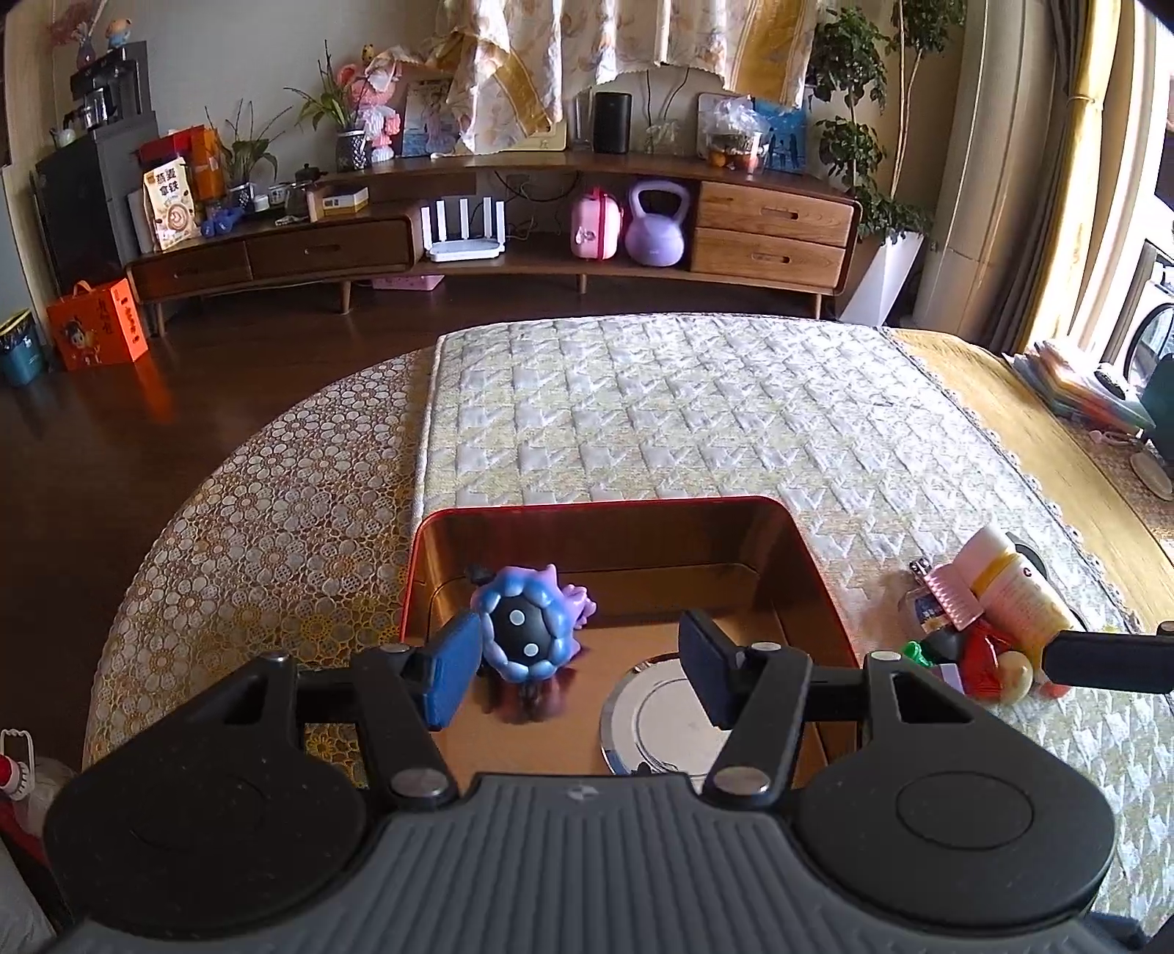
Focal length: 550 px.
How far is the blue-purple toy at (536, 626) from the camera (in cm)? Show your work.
Actual span ≈ 4.8 cm
Opposite edges: (491, 581), (570, 660)
Span in the image = √((570 − 491)² + (660 − 581)²) = 112 px
Depth = focal length × actual span ÷ span in the image = 550 × 4.8 ÷ 112 = 23.6 cm
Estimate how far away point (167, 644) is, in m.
0.251
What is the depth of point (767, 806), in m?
0.055
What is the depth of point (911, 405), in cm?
45.9
